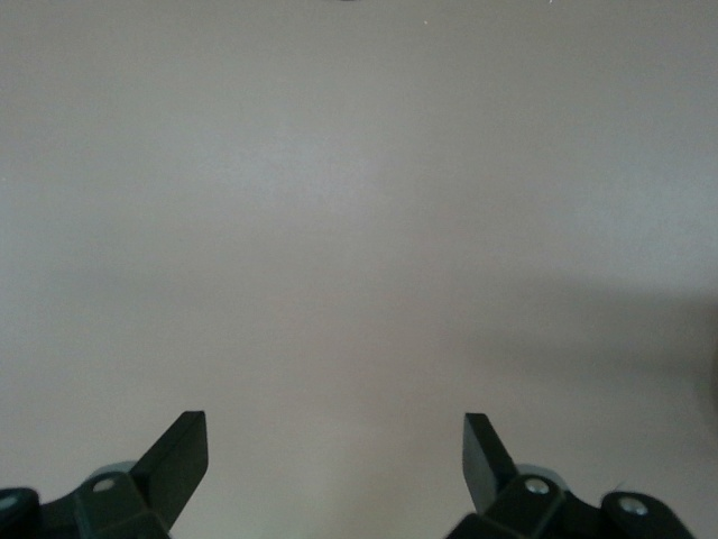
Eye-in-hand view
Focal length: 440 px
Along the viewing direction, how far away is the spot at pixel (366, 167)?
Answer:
~596 mm
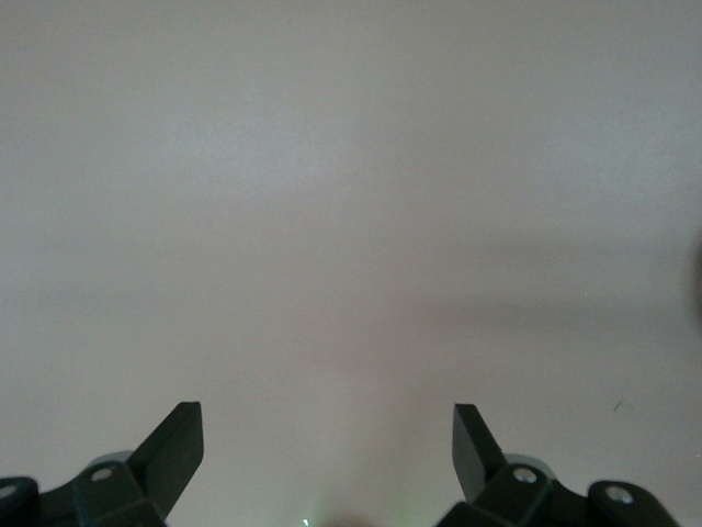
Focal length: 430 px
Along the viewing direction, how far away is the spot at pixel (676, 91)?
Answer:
~534 mm
